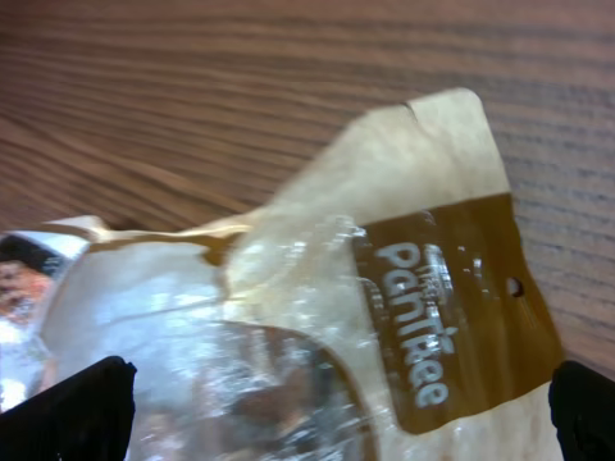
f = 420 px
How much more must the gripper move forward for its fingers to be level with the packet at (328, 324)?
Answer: around 2.0 inches
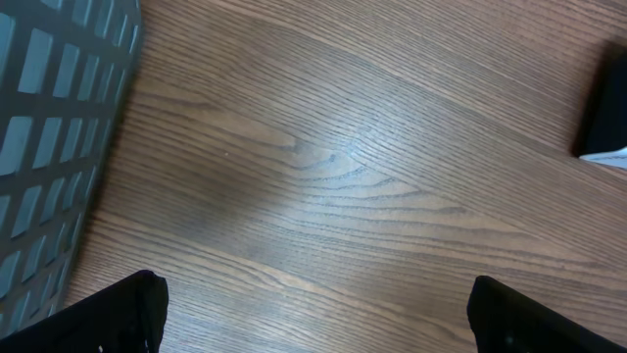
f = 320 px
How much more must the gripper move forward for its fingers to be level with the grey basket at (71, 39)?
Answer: around 3.5 inches
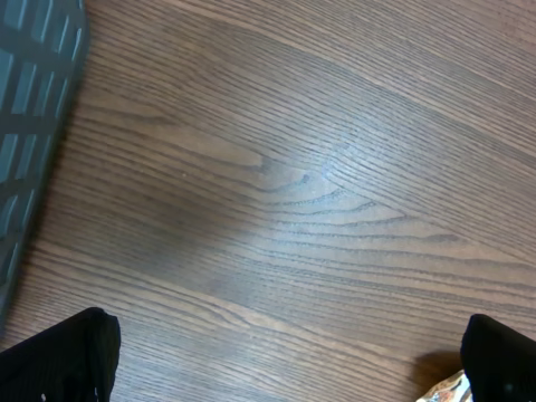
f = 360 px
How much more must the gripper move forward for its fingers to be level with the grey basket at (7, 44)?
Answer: around 3.6 inches
